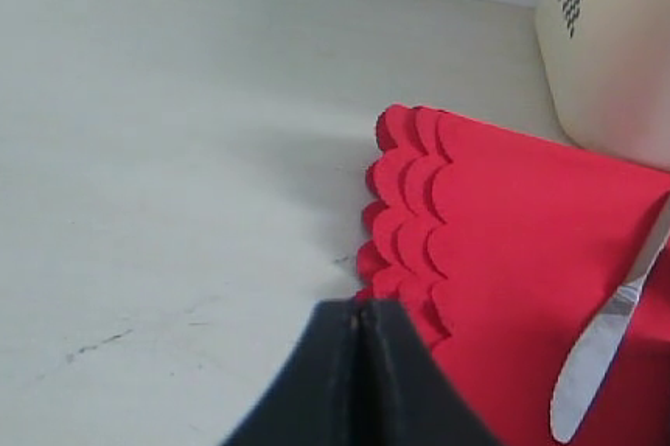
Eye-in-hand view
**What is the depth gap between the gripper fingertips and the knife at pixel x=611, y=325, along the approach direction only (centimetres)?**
About 21.2cm.

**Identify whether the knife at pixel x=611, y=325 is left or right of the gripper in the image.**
Right.

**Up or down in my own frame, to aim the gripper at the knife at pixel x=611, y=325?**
Down.

